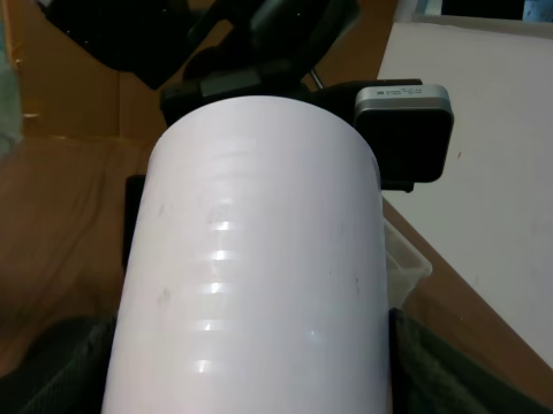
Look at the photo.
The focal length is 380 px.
In this picture, how far from the camera is the spot at pixel (439, 90)? Tell me briefly. Answer: The depth of the spot at pixel (439, 90) is 0.180 m.
What's the camera depth reading for the spot at pixel (530, 234)? Tell me briefly. Answer: The spot at pixel (530, 234) appears at a camera distance of 0.528 m.
Depth reading at the spot at pixel (85, 216)? Tell me briefly. Answer: Along the camera's viewing axis, the spot at pixel (85, 216) is 0.574 m out.
camera to the spot at pixel (220, 176) distance pls
Tell me briefly. Answer: Looking through the camera, the spot at pixel (220, 176) is about 0.088 m away.
